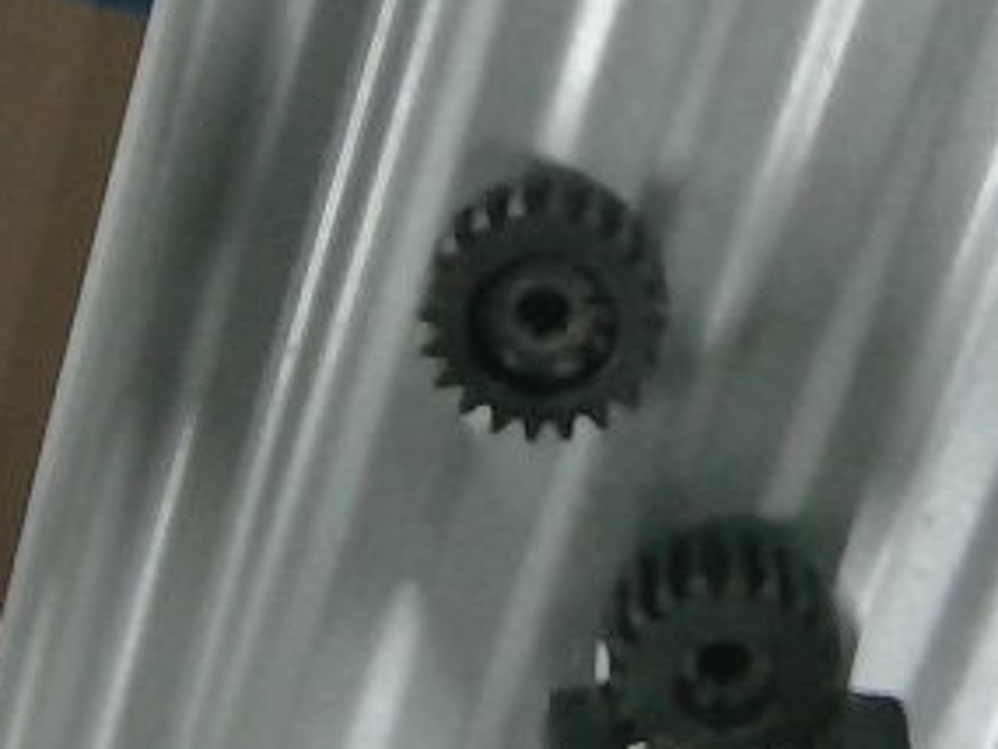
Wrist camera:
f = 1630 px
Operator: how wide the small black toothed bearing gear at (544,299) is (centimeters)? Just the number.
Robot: 1.9
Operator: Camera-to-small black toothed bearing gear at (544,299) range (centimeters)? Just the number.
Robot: 13.5
